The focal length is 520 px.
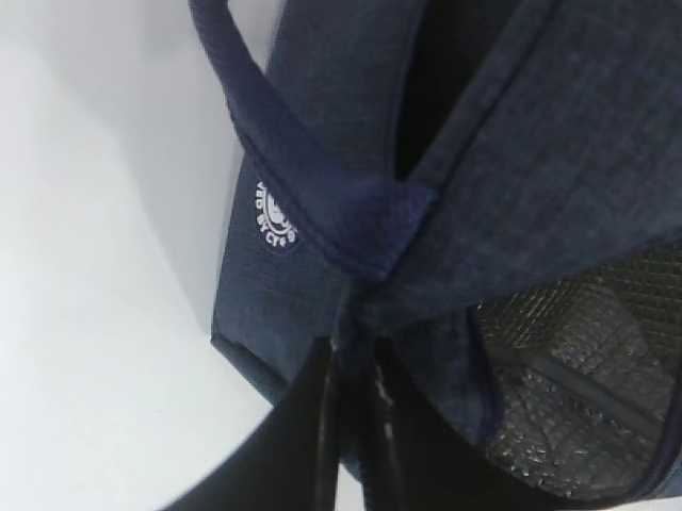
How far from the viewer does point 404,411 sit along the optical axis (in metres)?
0.085

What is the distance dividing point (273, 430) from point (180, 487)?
0.178 metres

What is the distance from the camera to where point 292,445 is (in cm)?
7.5

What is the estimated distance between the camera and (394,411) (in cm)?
8.5

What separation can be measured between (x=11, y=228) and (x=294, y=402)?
0.448 feet

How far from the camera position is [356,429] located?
100mm

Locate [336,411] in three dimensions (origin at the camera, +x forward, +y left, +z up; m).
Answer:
(0.085, 0.001, -0.028)

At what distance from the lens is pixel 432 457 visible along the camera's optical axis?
0.238 feet

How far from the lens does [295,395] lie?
0.295 ft

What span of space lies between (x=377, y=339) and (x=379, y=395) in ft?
0.076

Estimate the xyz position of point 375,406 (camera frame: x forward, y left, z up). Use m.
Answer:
(0.088, -0.006, -0.028)

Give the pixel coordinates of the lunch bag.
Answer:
[533, 128]

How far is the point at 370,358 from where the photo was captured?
0.340ft

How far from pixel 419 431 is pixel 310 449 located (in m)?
0.017

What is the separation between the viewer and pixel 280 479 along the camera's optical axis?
0.218 feet
